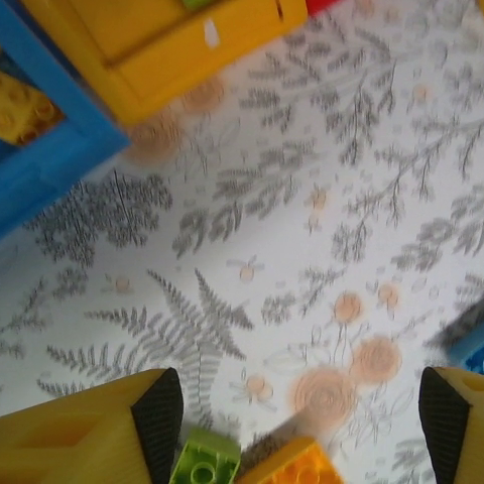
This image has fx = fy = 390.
### To drag a cursor across this photo from the orange brick at (289, 467) to the lime green brick at (206, 459), which way would you move the mouse, right or left?
left

### For a narrow frame that holds only half the photo, left or right, which half should go in so the orange-yellow brick at (2, 101) is excluded?
right

### Swiping on a touchscreen showing this image from the orange-yellow brick at (2, 101) straight over to the orange brick at (289, 467), would the swipe go right or left?
right

